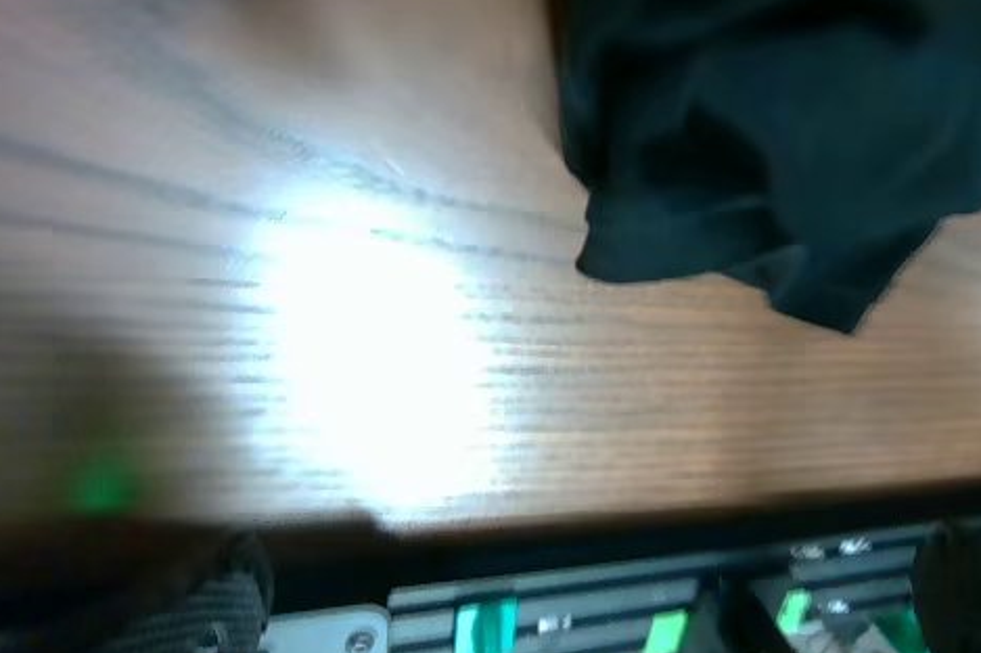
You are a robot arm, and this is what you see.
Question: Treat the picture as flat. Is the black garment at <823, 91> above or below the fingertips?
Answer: above

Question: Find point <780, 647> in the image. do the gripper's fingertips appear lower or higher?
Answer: higher

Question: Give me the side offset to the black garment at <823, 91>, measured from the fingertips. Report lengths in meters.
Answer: 0.071 m to the right

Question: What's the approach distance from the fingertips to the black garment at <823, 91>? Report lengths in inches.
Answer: 5.8 in

